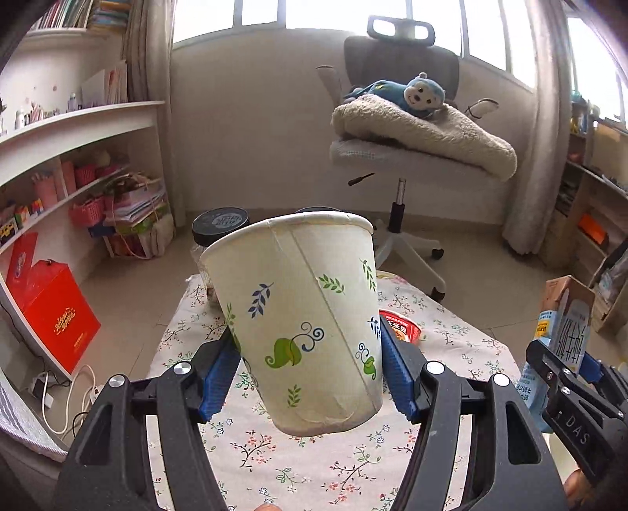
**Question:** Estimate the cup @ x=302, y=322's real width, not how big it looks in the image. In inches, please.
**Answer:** 2.3

